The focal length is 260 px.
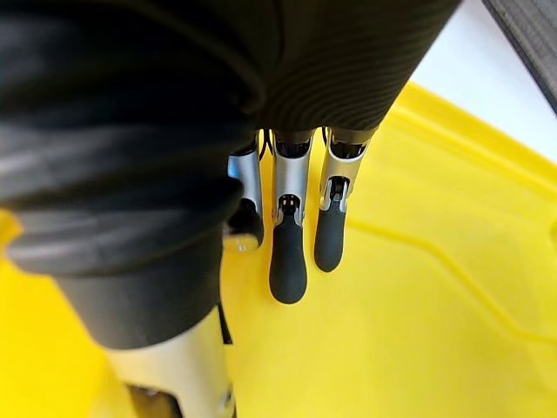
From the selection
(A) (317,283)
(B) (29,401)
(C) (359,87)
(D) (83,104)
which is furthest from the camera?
(A) (317,283)

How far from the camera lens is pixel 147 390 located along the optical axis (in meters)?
0.064

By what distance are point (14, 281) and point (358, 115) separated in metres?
0.153

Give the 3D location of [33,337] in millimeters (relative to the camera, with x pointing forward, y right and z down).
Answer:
(109, -100, 50)

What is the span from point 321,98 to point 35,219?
0.066m

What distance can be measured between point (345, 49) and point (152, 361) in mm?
79

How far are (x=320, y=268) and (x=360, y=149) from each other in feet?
0.231

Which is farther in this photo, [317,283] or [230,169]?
[317,283]

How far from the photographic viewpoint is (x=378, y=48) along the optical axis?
0.052 m

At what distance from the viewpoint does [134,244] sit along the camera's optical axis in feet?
0.152

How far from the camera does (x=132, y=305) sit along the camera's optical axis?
0.174ft

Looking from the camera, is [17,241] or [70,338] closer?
[17,241]

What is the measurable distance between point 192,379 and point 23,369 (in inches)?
3.66

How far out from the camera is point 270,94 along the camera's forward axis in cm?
6.3

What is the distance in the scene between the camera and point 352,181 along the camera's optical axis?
0.136 meters

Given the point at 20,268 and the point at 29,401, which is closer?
the point at 20,268

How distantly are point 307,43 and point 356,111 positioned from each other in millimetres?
32

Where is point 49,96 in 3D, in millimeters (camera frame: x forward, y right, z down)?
(35, -30, -17)

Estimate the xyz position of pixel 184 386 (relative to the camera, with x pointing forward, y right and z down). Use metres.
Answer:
(0.065, -0.022, 0.042)

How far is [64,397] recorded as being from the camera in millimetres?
106

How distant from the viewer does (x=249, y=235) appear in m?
0.114

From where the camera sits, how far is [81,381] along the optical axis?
110mm

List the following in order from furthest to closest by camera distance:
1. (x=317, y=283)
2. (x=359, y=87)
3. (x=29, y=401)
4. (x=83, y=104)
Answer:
(x=317, y=283), (x=29, y=401), (x=359, y=87), (x=83, y=104)
